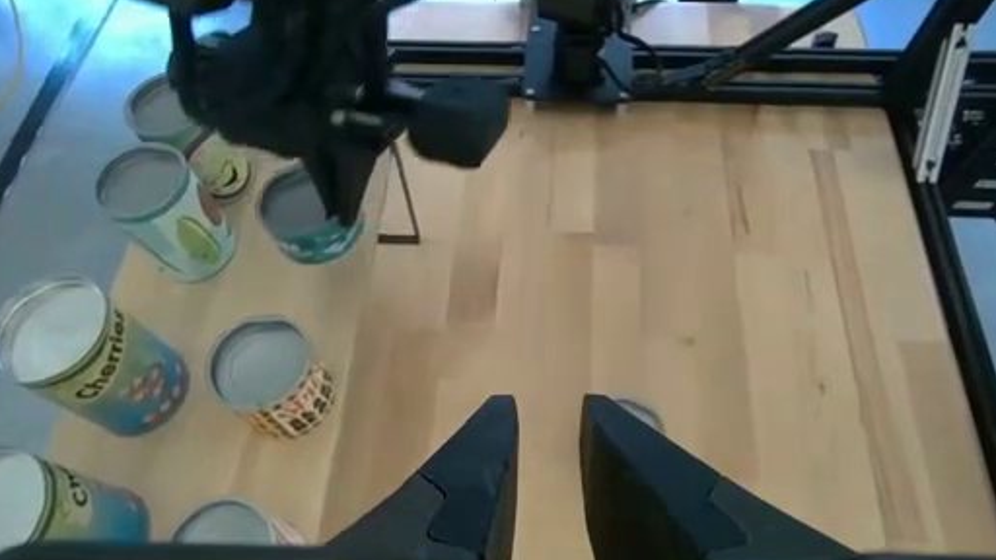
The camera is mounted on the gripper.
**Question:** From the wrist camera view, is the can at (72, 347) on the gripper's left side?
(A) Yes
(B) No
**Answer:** (A)

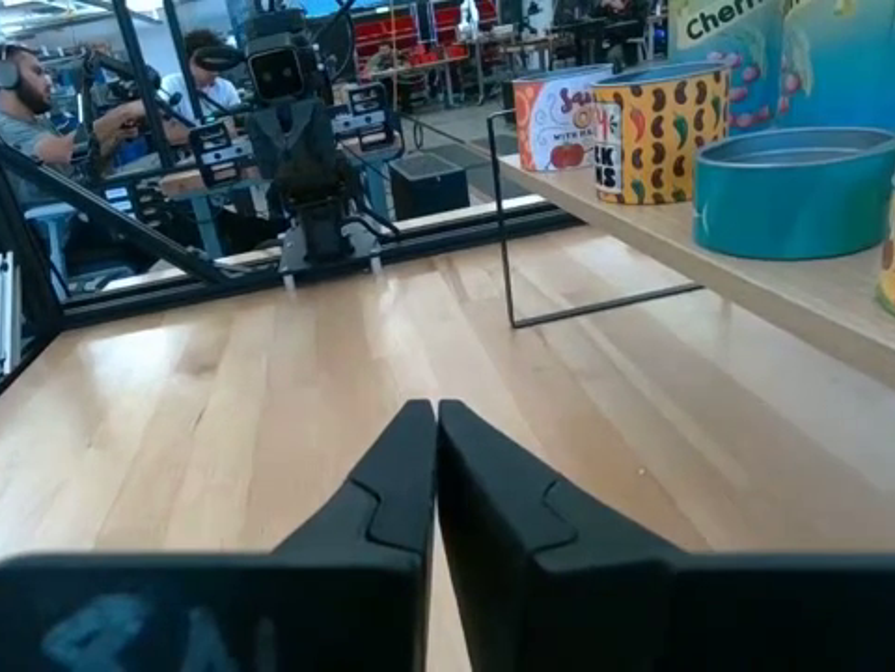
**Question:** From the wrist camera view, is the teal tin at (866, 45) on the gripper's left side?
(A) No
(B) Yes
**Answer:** (A)

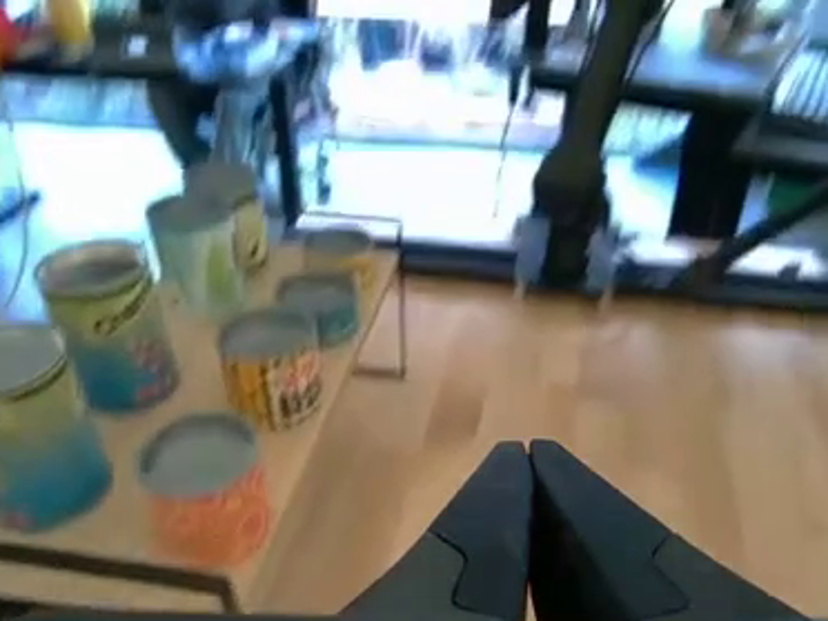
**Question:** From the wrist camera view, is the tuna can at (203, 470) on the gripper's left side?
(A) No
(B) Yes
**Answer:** (B)

